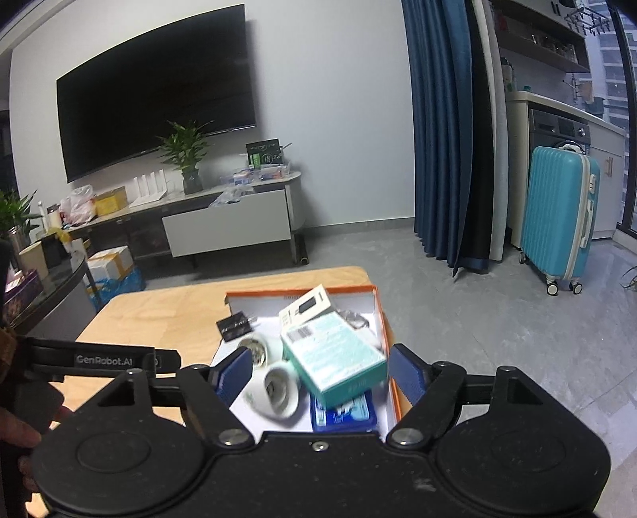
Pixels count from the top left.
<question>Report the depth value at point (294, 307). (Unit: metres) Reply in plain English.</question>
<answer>Point (294, 307) has a depth from the camera of 0.40 m.</answer>
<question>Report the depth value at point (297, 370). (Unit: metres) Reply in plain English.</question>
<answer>Point (297, 370) has a depth from the camera of 0.29 m.</answer>
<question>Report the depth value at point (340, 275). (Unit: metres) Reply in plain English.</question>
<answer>Point (340, 275) has a depth from the camera of 0.55 m.</answer>
